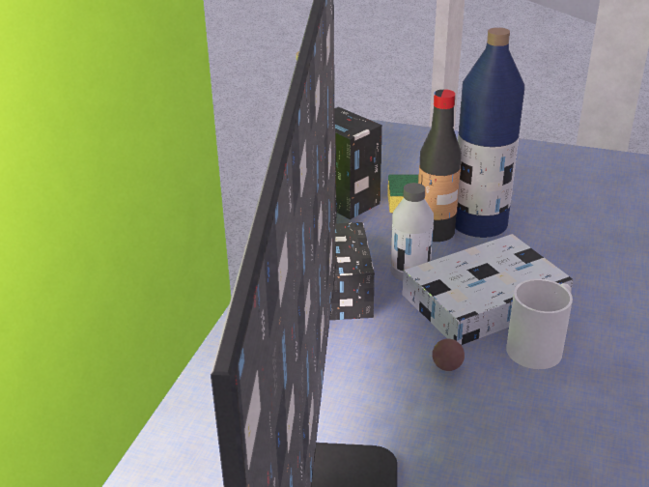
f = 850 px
Input: Checking: how far is the bottle seen at 441,166 from my camera right now?
Output: Relative to the camera, the bottle seen at 441,166 sits at a depth of 1233 mm.
Input: Range to the box seen at 352,274?
Output: The camera sees the box seen at 352,274 at a depth of 1110 mm.
Input: I want to know how far point 561,432 is from the camera.
Output: The distance from the camera to point 561,432 comes out to 976 mm.
Input: More than 700 mm between the camera and the ball seen at 448,355?
Output: Yep
Input: What's the spatial distance between point 330,358 and the box seen at 352,274?
Output: The 3D distance between point 330,358 and the box seen at 352,274 comes to 113 mm.
